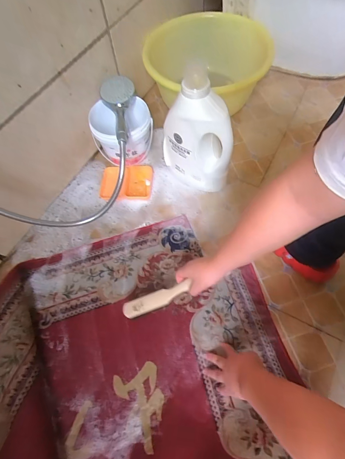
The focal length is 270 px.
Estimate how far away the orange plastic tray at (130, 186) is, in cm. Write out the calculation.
Edges: (101, 182), (152, 182)
Real span: about 14.7 cm
Apparent span = 152 - 101 = 51 px
Depth = focal length * real span / apparent span = 270 * 14.7 / 51 = 77.8 cm
